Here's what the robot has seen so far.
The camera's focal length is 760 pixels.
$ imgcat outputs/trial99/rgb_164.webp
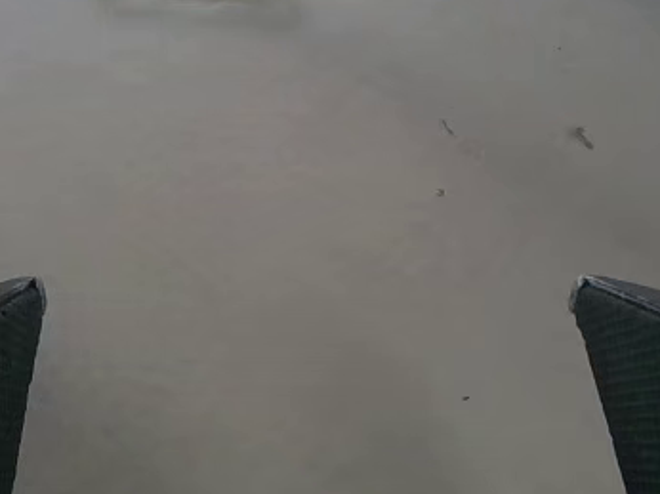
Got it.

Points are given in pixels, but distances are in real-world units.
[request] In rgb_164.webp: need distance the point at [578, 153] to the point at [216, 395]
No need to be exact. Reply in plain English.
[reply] They're about 5 in apart.
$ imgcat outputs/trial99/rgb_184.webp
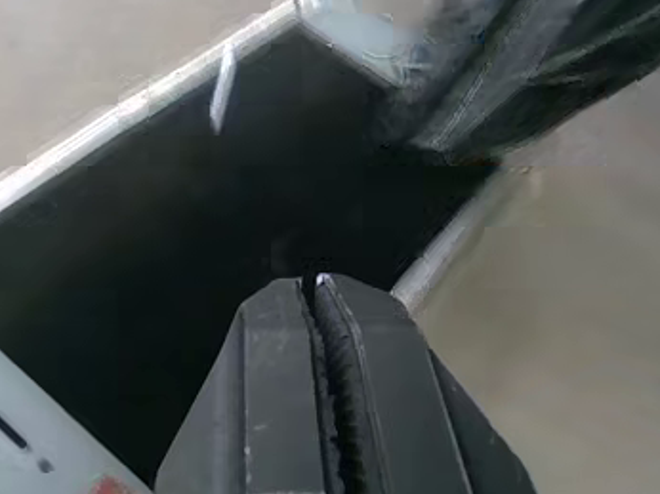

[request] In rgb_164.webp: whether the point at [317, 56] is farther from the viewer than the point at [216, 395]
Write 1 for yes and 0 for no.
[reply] 1
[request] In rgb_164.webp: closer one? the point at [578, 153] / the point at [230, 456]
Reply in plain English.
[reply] Going with the point at [230, 456].
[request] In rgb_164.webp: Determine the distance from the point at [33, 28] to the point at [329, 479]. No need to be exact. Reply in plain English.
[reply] Around 6 in.
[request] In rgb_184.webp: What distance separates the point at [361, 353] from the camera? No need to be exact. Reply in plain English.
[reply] Looks like 3 in.
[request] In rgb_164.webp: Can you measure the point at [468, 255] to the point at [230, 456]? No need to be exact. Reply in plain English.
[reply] 3 in or so.
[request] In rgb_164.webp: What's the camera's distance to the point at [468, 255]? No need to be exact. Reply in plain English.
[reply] Somewhere near 7 in.
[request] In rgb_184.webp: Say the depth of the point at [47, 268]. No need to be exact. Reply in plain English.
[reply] Around 4 in.
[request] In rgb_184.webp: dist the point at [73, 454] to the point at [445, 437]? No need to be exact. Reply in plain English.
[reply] About 2 in, straight-line.
